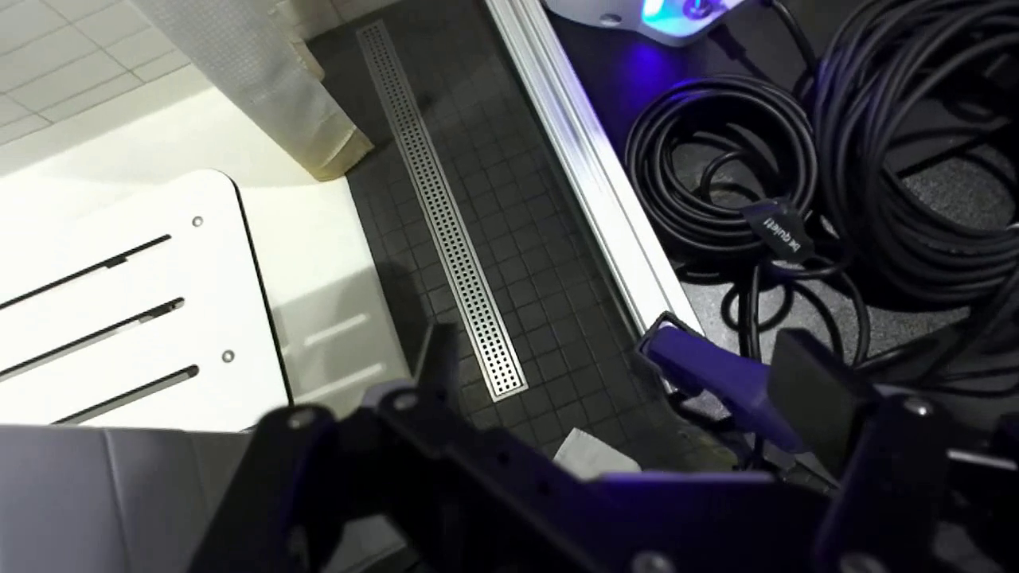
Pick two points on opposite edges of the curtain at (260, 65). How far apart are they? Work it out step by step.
Real size ~ 13.3 cm
Edges: (229, 97), (287, 38)
Size in the image = sqrt((287 - 229)**2 + (97 - 38)**2) = 83 px
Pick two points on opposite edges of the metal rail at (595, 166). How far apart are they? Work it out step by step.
Real size ~ 2.9 cm
Edges: (568, 179), (617, 156)
Size in the image = sqrt((617 - 568)**2 + (179 - 156)**2) = 54 px
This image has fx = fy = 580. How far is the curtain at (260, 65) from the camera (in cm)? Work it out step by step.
Depth = focal length * real size / size in the image = 580 * 13.3 / 83 = 92.9 cm
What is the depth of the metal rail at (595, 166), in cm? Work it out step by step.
Depth = focal length * real size / size in the image = 580 * 2.9 / 54 = 31.1 cm
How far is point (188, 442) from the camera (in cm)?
39.4
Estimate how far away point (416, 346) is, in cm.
114.5
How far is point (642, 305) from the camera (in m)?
0.300
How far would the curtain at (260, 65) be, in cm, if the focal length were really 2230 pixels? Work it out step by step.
Depth = focal length * real size / size in the image = 2230 * 13.3 / 83 = 357.3 cm
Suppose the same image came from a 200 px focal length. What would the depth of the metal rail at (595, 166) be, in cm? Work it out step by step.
Depth = focal length * real size / size in the image = 200 * 2.9 / 54 = 10.7 cm
